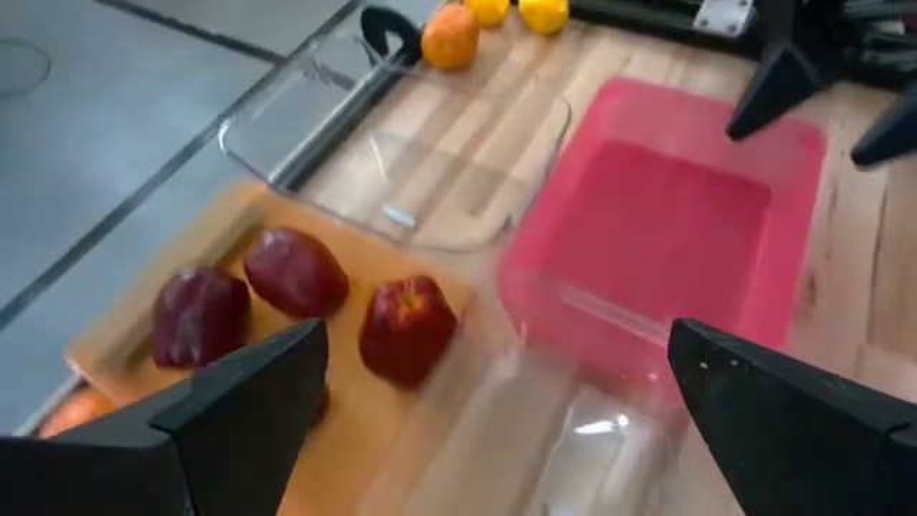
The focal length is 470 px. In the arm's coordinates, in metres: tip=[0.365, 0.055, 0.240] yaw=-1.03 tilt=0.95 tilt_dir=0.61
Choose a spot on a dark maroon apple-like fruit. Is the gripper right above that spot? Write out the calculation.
Dark maroon apple-like fruit: at (202, 316)
Spot straight below the gripper: (515, 493)
Error right in the image ≈ -0.225 m
Error up in the image ≈ 0.114 m
Image right, in the arm's axes = (cos(yaw), sin(yaw)) = (cos(-1.03), sin(-1.03)) = (0.515, -0.857)
Image up, in the arm's axes = (-sin(yaw), cos(yaw)) = (0.857, 0.515)
Move = error right × image right + error up × image up = -0.225 × (0.515, -0.857) + 0.114 × (0.857, 0.515) = (-0.018, 0.252) m
New position = tip + move = (0.365, 0.055) + (-0.018, 0.252) = (0.347, 0.307) m
Distance to move = √((-0.018)² + 0.252²) = 0.253 m
Lined up (within 0.02 m)? 0.253 ≥ 0.02, so no
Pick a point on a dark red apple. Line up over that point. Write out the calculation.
Dark red apple: at (409, 324)
Spot straight below the gripper: (515, 493)
Error right in the image ≈ -0.061 m
Error up in the image ≈ 0.088 m
Image right, in the arm's axes = (cos(yaw), sin(yaw)) = (cos(-1.03), sin(-1.03)) = (0.515, -0.857)
Image up, in the arm's axes = (-sin(yaw), cos(yaw)) = (0.857, 0.515)
Move = error right × image right + error up × image up = -0.061 × (0.515, -0.857) + 0.088 × (0.857, 0.515) = (0.044, 0.098) m
New position = tip + move = (0.365, 0.055) + (0.044, 0.098) = (0.409, 0.153) m
Distance to move = √(0.044² + 0.098²) = 0.107 m
Lined up before moving (within 0.02 m)? 0.107 ≥ 0.02, so no
